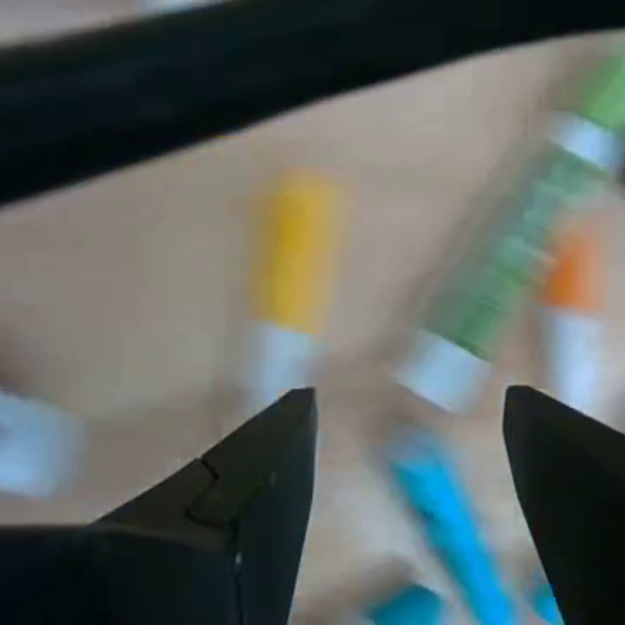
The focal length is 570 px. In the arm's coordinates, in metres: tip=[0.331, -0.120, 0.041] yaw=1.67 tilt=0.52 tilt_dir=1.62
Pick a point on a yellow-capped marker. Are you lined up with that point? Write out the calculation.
Yellow-capped marker: at (287, 280)
Spot straight below the gripper: (311, 332)
Error right in the picture ≈ -0.006 m
Error up in the picture ≈ 0.017 m
Picture right, in the arm's axes = (cos(yaw), sin(yaw)) = (cos(1.67), sin(1.67)) = (-0.099, 0.995)
Picture up, in the arm's axes = (-sin(yaw), cos(yaw)) = (-0.995, -0.099)
Move = error right × picture right + error up × picture up = -0.006 × (-0.099, 0.995) + 0.017 × (-0.995, -0.099) = (-0.016, -0.008) m
Goal = tip + move = (0.331, -0.120) + (-0.016, -0.008) = (0.315, -0.128) m
Distance to move = √((-0.016)² + (-0.008)²) = 0.018 m
Lined up (within 0.02 m)? 0.018 < 0.02, so yes
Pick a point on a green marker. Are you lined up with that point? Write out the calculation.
Green marker: at (526, 245)
Spot straight below the gripper: (311, 332)
Error right in the picture ≈ 0.062 m
Error up in the picture ≈ 0.019 m
Picture right, in the arm's axes = (cos(yaw), sin(yaw)) = (cos(1.67), sin(1.67)) = (-0.099, 0.995)
Picture up, in the arm's axes = (-sin(yaw), cos(yaw)) = (-0.995, -0.099)
Move = error right × picture right + error up × picture up = 0.062 × (-0.099, 0.995) + 0.019 × (-0.995, -0.099) = (-0.025, 0.060) m
Goal = tip + move = (0.331, -0.120) + (-0.025, 0.060) = (0.306, -0.060) m
Distance to move = √((-0.025)² + 0.060²) = 0.065 m
Lined up (within 0.02 m)? 0.065 ≥ 0.02, so no
